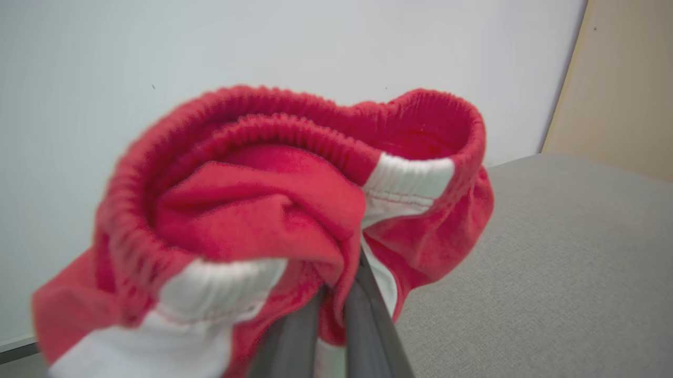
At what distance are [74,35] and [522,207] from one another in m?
0.85

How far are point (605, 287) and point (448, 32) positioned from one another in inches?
25.67

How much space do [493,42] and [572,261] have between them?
66.5 cm

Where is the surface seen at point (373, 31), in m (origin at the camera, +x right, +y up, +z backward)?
(0.088, 0.411, -0.583)

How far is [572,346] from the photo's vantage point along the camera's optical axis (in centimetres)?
23.6

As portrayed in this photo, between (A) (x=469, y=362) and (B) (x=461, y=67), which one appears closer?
(A) (x=469, y=362)

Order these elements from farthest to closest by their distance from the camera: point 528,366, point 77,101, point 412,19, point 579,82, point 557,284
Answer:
point 579,82 > point 412,19 > point 77,101 > point 557,284 > point 528,366

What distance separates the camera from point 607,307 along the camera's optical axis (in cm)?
26.6

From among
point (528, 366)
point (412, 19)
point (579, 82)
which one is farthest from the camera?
point (579, 82)

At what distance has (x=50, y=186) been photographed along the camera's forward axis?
19.66 inches

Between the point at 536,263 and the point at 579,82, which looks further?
the point at 579,82

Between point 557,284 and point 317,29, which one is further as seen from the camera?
point 317,29

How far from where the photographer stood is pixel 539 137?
94.7cm

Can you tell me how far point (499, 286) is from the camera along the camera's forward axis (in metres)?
0.30

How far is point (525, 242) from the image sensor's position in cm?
36.9

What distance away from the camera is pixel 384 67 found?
0.63 meters

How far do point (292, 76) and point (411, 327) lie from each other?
0.55 meters

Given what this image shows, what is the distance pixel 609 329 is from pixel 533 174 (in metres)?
0.42

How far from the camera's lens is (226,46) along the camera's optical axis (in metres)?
0.51

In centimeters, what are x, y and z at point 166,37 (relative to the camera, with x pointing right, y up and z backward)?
(-31.6, 32.2, -46.6)

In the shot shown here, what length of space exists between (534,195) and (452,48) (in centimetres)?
44.6

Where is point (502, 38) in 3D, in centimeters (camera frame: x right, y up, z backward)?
(47.5, 48.4, -70.1)

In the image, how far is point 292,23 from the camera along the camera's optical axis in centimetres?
52.5
